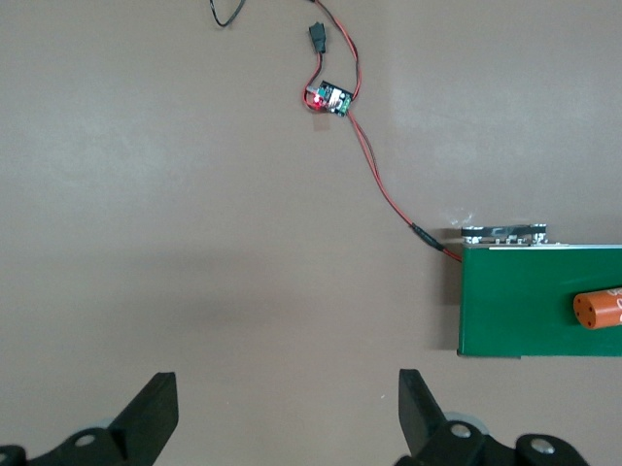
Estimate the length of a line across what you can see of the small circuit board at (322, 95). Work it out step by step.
Actual size ≈ 6.4 cm
Endpoints: (307, 89), (348, 105)
Size in pixels = √((348 - 307)² + (105 - 89)²) = 44 px
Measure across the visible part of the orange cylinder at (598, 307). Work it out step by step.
Actual size ≈ 4.3 cm
Endpoints: (596, 291), (601, 327)
Size in pixels = √((601 - 596)² + (327 - 291)²) = 36 px
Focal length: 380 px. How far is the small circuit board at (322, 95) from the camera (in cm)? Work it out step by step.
Distance from the camera = focal length · actual size / size in pixels = 380 · 6.4 / 44 = 55.3 cm
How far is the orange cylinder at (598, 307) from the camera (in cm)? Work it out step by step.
Distance from the camera = focal length · actual size / size in pixels = 380 · 4.3 / 36 = 45.4 cm
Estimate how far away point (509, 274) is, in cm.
49.3
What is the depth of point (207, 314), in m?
0.594
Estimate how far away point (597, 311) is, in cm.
45.5
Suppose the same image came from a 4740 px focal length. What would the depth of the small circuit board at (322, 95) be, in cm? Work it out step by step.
Distance from the camera = focal length · actual size / size in pixels = 4740 · 6.4 / 44 = 689.5 cm
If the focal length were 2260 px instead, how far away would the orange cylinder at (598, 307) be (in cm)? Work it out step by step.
Distance from the camera = focal length · actual size / size in pixels = 2260 · 4.3 / 36 = 269.9 cm
